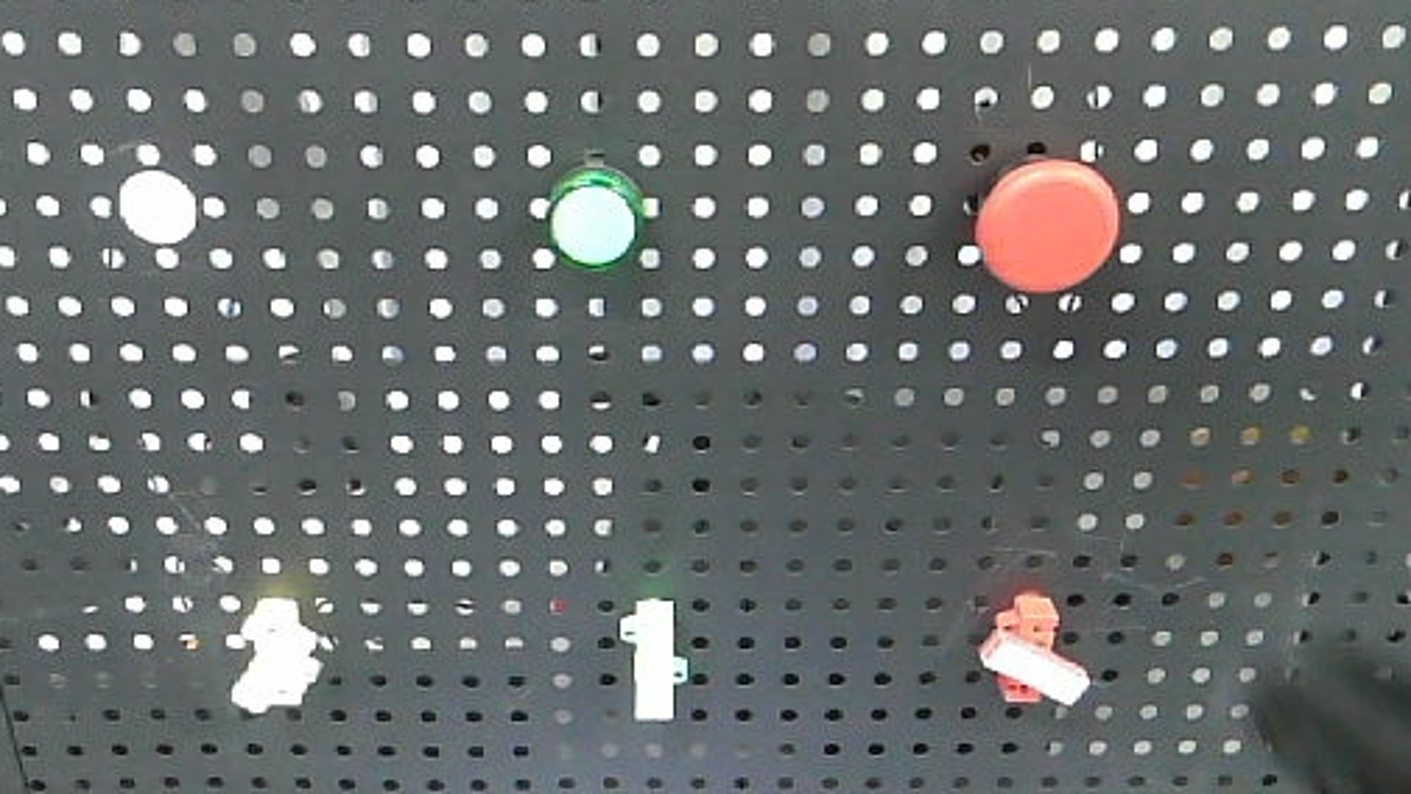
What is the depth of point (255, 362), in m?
0.421
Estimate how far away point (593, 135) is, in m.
0.390
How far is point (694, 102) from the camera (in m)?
0.387
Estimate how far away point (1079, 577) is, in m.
0.461
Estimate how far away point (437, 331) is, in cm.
41.6
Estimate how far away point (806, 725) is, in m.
0.486
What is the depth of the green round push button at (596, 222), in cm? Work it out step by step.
Endpoints: (546, 222), (646, 222)
Actual size ≈ 3.0 cm
Apparent size = 646 − 546 = 100 px
Focal length ≈ 1370 px
Distance from the camera = focal length × actual size / apparent size = 1370 × 3.0 / 100 = 41.1 cm
